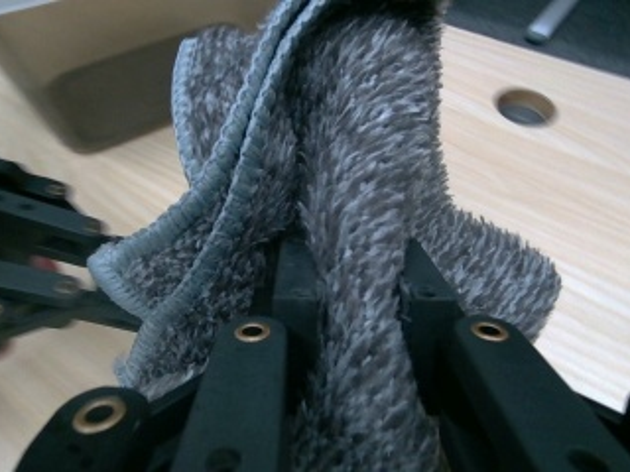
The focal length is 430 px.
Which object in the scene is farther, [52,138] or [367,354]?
[52,138]

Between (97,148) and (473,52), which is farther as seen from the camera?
(473,52)

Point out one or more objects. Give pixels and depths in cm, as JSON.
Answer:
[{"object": "grey cloth", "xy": [365, 177], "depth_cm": 8.6}]

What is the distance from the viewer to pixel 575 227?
0.290m

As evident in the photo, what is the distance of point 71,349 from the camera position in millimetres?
242

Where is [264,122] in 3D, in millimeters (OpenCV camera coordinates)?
(-10, -23, 88)

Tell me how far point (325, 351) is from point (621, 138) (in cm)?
36.8

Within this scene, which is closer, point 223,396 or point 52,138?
point 223,396

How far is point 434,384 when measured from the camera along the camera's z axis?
77mm

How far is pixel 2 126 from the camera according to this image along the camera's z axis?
350 millimetres

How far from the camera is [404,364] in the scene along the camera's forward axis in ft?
0.245

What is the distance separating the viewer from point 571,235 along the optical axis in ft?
0.942

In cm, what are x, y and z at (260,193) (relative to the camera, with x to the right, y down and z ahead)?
(-1.1, -0.9, 9.1)

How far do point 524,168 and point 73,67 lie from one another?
32.4 cm

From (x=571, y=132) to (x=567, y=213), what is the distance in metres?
0.086

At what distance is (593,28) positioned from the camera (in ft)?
5.251

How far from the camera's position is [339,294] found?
0.080 metres

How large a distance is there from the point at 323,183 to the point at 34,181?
13.8cm
